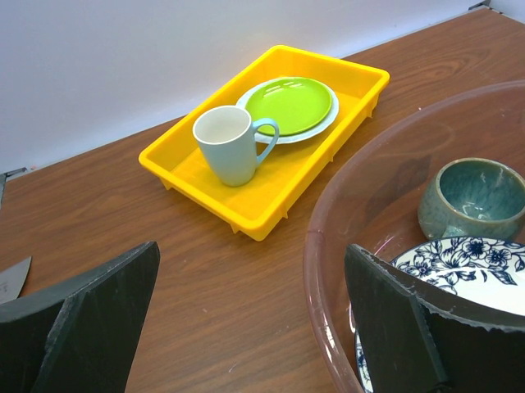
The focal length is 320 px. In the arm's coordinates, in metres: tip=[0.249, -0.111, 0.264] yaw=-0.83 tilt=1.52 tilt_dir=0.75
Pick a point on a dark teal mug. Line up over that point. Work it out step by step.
Dark teal mug: pixel (474, 196)
Spot straight below the gripper: (296, 365)
Offset right in the image ≈ 0.238 m
Offset up in the image ≈ 0.176 m
Image right, in the arm's axes = (cos(yaw), sin(yaw)) = (cos(-0.83), sin(-0.83)) = (0.675, -0.738)
Image up, in the arm's axes = (-sin(yaw), cos(yaw)) = (0.738, 0.675)
Move = offset right * image right + offset up * image up = 0.238 * (0.675, -0.738) + 0.176 * (0.738, 0.675) = (0.291, -0.057) m
Target = tip + move = (0.249, -0.111) + (0.291, -0.057) = (0.540, -0.168) m
Distance to move = sqrt(0.291^2 + (-0.057)^2) = 0.297 m
Lined up before the move (within 0.02 m)? 0.297 >= 0.02, so no
